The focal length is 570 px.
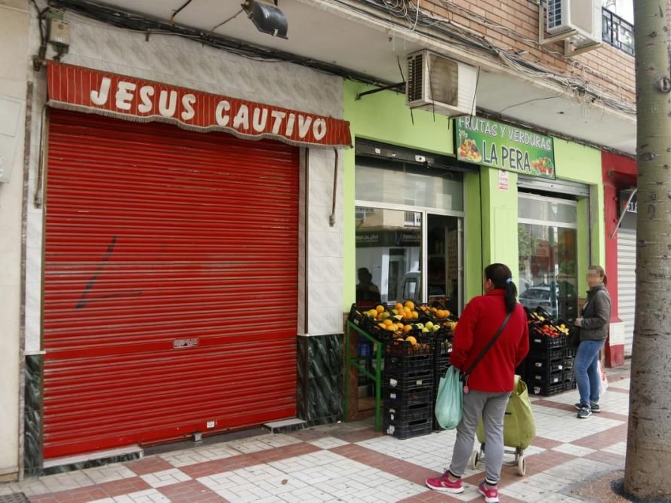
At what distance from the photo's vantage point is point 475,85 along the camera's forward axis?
22.2 ft

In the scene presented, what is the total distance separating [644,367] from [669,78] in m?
2.43

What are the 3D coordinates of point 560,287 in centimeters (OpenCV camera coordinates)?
(440, 71, 1113)

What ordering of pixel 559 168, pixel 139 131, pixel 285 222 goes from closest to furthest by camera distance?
pixel 139 131 < pixel 285 222 < pixel 559 168

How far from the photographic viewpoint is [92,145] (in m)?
5.28

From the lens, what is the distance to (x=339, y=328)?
6.82 metres

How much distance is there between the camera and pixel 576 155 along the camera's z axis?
34.9ft

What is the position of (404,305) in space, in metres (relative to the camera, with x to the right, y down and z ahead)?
(0.91, 0.71, 7.46)

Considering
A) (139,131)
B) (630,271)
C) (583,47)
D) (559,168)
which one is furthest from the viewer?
(630,271)

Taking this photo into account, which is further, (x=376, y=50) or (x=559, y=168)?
(x=559, y=168)

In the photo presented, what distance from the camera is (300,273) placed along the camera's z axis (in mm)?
6665

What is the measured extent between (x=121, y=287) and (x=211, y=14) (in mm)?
2690

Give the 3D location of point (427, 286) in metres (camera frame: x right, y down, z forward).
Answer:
(1.35, 0.51, 8.37)

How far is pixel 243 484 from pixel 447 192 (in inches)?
217

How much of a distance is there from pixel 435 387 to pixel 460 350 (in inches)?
83.3

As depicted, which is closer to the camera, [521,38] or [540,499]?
[540,499]

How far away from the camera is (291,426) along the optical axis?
6354mm

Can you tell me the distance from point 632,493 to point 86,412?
15.2 ft

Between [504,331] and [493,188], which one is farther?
[493,188]

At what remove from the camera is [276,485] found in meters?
4.79

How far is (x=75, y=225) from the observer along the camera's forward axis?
16.9 feet

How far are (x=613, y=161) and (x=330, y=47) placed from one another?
7911mm

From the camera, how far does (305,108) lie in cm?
658
